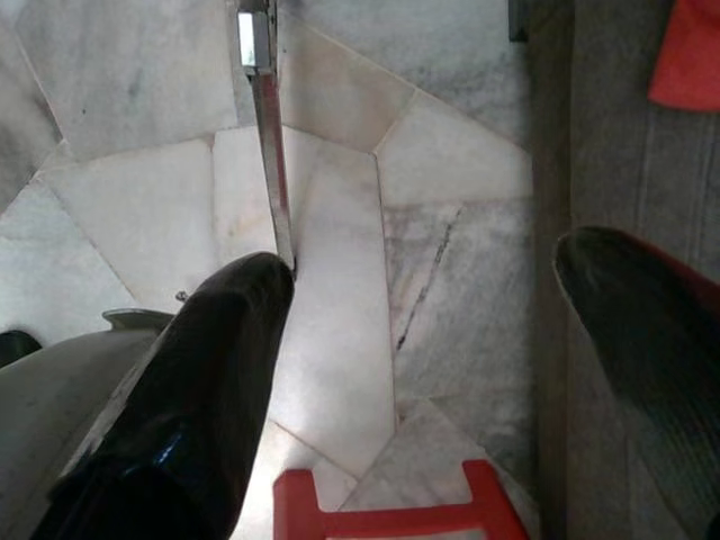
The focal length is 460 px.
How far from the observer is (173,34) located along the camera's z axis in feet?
1.922

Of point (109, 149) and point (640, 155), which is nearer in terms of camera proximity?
point (640, 155)

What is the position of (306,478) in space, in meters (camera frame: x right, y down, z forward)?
(-0.076, 0.294, 0.633)

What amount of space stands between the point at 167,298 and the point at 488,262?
1.468 feet

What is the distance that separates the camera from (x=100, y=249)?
1.967 feet

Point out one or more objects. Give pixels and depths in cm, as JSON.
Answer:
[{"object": "rack leg", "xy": [267, 145], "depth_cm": 38.7}]

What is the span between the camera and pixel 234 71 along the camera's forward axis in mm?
596

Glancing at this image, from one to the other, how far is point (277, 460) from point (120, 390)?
0.653 m

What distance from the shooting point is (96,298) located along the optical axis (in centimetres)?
60.3

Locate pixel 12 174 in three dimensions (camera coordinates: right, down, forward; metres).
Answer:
(-0.447, -0.118, 0.583)

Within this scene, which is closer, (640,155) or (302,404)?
(640,155)

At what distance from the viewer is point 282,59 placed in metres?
0.599

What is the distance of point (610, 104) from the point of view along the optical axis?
35.8 cm

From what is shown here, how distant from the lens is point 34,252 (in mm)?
592

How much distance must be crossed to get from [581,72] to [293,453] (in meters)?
0.588

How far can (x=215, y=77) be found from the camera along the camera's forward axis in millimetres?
594

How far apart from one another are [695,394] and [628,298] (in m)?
0.018

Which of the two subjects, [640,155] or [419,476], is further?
[419,476]
